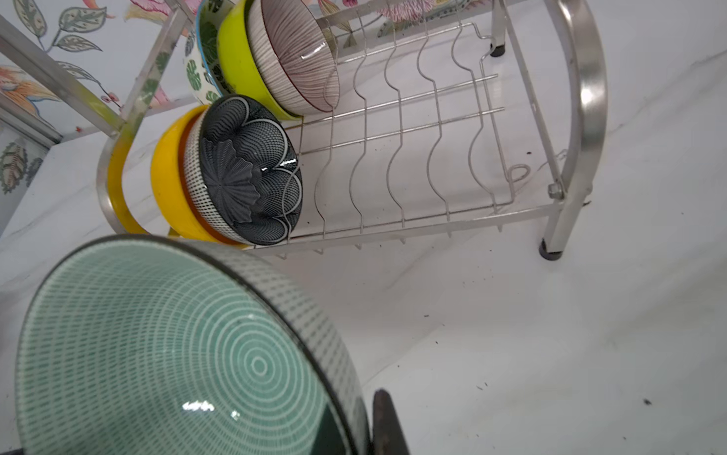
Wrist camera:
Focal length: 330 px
Comparing point x=149, y=238 with the orange-yellow bowl at x=169, y=182, the nearer to the camera is point x=149, y=238.
Comparing point x=592, y=453 with the green-leaf white bowl at x=199, y=64, the nearer to the camera is point x=592, y=453.
Comparing point x=707, y=316 with point x=238, y=190, the nearer to the camera is point x=707, y=316.
Comparing point x=8, y=198 with point x=649, y=243, the nearer to the camera is point x=649, y=243.
